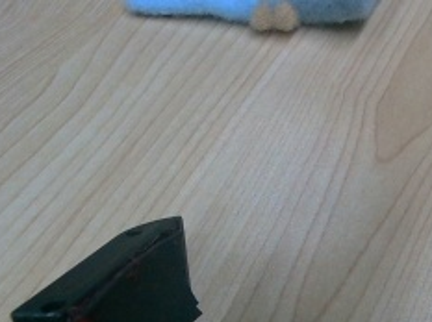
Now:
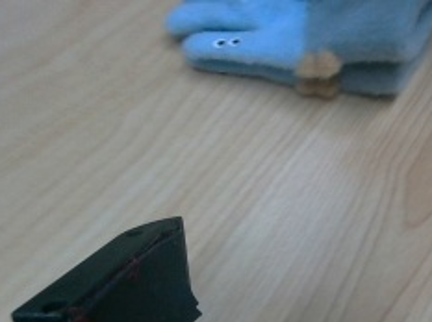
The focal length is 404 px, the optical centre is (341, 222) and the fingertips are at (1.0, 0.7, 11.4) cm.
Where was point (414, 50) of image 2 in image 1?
out of view
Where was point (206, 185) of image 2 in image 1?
[154, 135]
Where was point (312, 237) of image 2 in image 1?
[274, 181]
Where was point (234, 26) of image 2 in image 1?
out of view
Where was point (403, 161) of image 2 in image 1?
[372, 93]
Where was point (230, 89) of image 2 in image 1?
[177, 30]
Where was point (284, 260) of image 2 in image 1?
[244, 208]
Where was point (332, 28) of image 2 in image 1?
out of view
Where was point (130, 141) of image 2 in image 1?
[67, 94]
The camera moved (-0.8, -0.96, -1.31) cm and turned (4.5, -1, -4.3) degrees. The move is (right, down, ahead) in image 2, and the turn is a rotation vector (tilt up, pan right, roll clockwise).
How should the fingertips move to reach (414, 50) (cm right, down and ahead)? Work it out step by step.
Match in image 1: out of view, so can't triangulate
Depth ≈ 16.0 cm
Right of the camera = (x − centre x) × depth ÷ focal length = (414 − 341) × 16.0 ÷ 404 = 2.9 cm
Down from the camera = (y − centre y) × depth ÷ focal length = (50 − 222) × 16.0 ÷ 404 = -6.8 cm
From the fingertips = (right, down, depth) − fingertips = (2.9, -6.8, 16.0) − (1.0, 0.7, 11.4) = (1.9, -7.5, 4.6) cm
Between the fingers? no
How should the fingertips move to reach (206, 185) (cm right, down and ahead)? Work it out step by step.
Match in image 1: (154, 135)
Lens distortion: small
Corrected for the turn = (154, 135) rotated by (-4.5, 1, 4.3) degrees = (171, 155)
Shift in x = 171 − 206 = -35 px
Pixels from centre = 171 − 341 = -170 px
Depth = (focal length × move right − pixels from centre × move ahead) ÷ shift = (404 × (-0.8) − (-170) × (-1.31)) ÷ (-35) = (-323.2 − 222.7) ÷ (-35) = -545.9 ÷ (-35) = 15.6 cm
Right of the camera = (x − centre x) × depth ÷ focal length = (206 − 341) × 15.6 ÷ 404 = -5.2 cm
Down from the camera = (y − centre y) × depth ÷ focal length = (185 − 222) × 15.6 ÷ 404 = -1.4 cm
From the fingertips = (right, down, depth) − fingertips = (-5.2, -1.4, 15.6) − (1.0, 0.7, 11.4) = (-6.2, -2.1, 4.2) cm
Between the fingers? no
